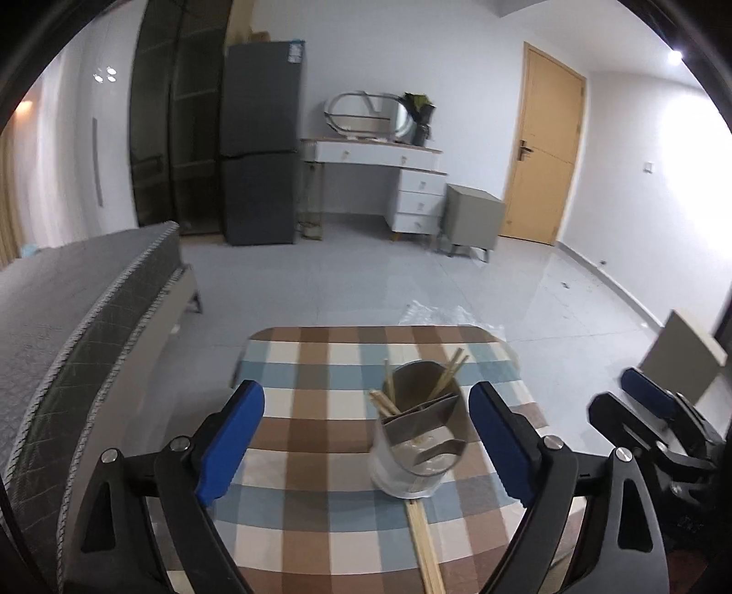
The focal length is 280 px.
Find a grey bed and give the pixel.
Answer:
(78, 320)

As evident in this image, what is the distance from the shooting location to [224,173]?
4.638ft

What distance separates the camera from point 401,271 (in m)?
1.646

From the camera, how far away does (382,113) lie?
68.28 inches

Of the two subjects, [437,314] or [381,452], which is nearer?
[381,452]

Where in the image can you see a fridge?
[261, 156]

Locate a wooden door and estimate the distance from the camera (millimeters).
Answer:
(545,146), 1985 millimeters

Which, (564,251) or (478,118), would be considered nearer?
(478,118)

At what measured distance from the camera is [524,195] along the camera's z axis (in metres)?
2.285

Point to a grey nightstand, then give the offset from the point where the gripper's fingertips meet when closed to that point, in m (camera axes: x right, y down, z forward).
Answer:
[474, 220], offset (0.721, -0.645, 1.576)

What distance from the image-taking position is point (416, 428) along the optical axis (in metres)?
0.311

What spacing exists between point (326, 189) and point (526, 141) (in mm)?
1919

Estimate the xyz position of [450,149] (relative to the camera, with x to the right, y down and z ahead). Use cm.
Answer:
(70.0, -133.1, 196.3)

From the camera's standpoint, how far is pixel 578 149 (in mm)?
1984

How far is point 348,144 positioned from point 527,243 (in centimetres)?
204.3

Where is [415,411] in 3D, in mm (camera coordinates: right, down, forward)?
(55, 110, 296)

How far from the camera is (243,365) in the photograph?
0.497 m

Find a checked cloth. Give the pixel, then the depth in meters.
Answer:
(311,402), 0.451 meters

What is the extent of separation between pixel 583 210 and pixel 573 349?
2.050 m

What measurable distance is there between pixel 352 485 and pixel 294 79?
1.807 m

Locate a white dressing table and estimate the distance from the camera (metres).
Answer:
(418, 182), 1.726 metres

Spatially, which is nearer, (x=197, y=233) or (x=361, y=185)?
(x=197, y=233)

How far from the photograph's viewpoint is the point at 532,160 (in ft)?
6.799
